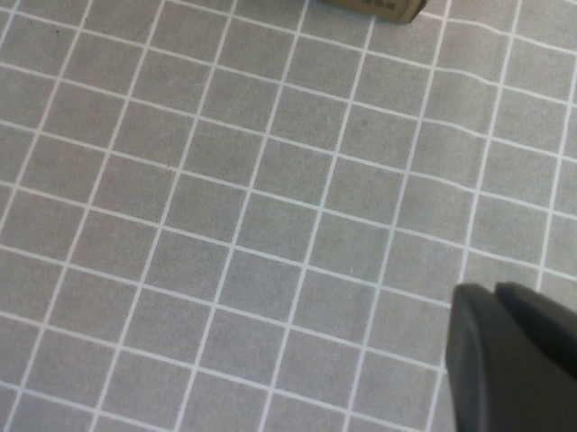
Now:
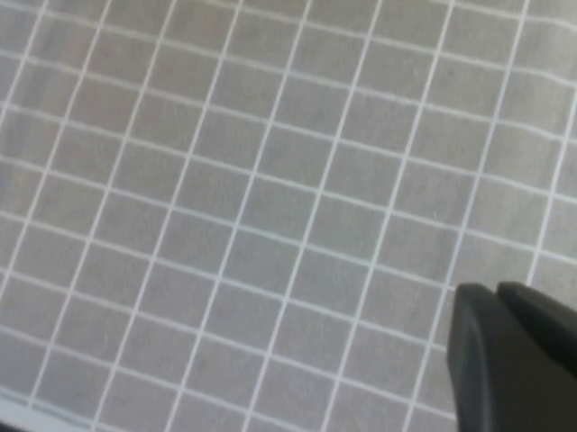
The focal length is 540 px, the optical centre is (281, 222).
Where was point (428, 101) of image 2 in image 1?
[344, 151]
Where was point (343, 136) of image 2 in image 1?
[257, 185]
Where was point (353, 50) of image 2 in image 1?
[268, 97]
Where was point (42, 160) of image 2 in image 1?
out of view
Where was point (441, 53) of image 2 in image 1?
[356, 103]
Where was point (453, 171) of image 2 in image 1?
[370, 223]
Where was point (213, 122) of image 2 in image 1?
[116, 168]
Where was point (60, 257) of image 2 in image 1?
out of view
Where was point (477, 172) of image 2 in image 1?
[393, 224]
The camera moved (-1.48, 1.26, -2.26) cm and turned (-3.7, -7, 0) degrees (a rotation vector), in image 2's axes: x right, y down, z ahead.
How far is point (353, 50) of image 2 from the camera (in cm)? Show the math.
In image 1: (268, 97)
Lens distortion: small
Without the rotation = (268, 97) rotated by (3.7, 7, 0) degrees = (335, 59)
Disparity in x = 335 - 353 = -18 px
Pixels from centre = 335 - 281 = 54 px
Depth = (focal length · move right - pixels from centre · move ahead) / disparity = (540 · (-1.48) - 54 · (-2.26)) / (-18) = (-799.2 - (-122.04)) / (-18) = -677.16 / (-18) = 37.6 cm
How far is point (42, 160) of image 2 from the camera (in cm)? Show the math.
In image 1: out of view, so can't triangulate
Estimated depth ≈ 39.2 cm
